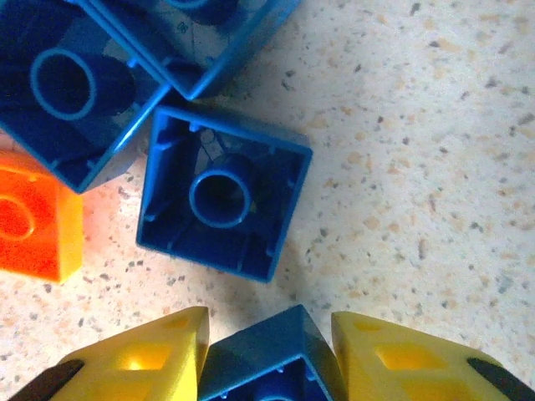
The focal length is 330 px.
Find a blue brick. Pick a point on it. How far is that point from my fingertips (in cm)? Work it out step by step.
Where the fingertips would meet: pixel (273, 325), depth ≈ 9.3 cm
Blue brick: pixel (244, 184), depth ≈ 6.8 cm
Forward = object depth - fingertip depth = 6.8 - 9.3 = -2.5 cm
Right of the fingertips ≈ -0.6 cm
Down from the fingertips ≈ -3.9 cm
Straight-line distance = √(forward² + right² + down²) = √((-2.5)² + (-0.6)² + (-3.9)²) = 4.7 cm
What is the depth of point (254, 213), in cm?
8.8
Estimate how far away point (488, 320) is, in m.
0.097
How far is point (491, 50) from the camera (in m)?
0.074
